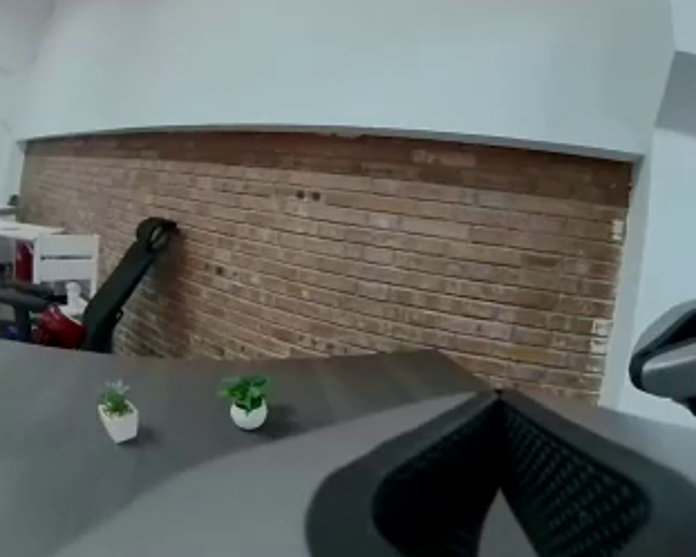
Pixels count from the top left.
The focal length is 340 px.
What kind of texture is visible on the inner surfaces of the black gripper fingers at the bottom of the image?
A raised, dotted grid texture
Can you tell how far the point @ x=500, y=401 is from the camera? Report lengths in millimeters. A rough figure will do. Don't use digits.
one hundred millimetres
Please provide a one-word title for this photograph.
Workspace
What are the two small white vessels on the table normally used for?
They are normally used for holding small plants.
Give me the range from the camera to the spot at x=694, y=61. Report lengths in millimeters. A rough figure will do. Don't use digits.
three hundred sixty-three millimetres
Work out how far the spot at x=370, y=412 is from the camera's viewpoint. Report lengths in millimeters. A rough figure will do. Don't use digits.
seven hundred eight millimetres
